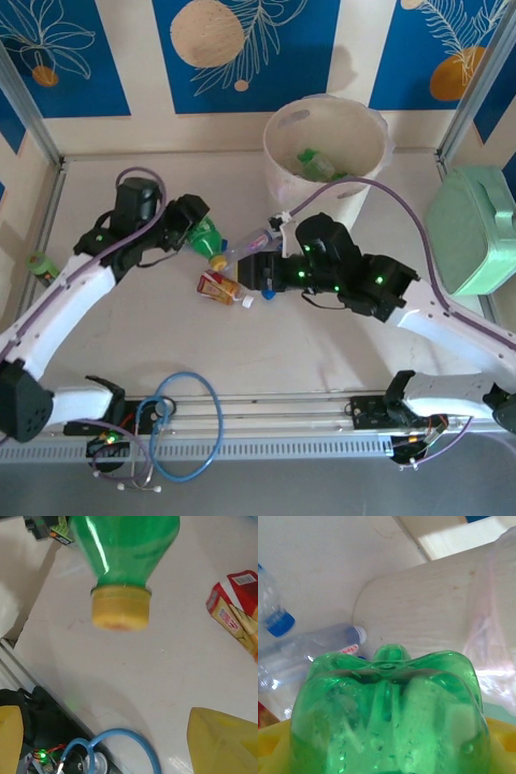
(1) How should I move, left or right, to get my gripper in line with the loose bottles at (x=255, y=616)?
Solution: Right
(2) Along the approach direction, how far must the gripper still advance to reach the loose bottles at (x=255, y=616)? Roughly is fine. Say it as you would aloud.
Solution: One hundred eighty-five millimetres
